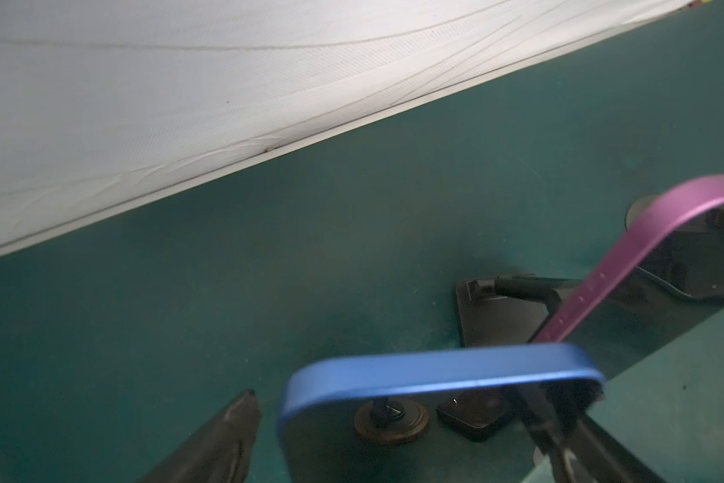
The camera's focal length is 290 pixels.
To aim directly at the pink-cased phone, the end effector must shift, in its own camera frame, up.
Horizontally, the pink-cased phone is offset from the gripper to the right.
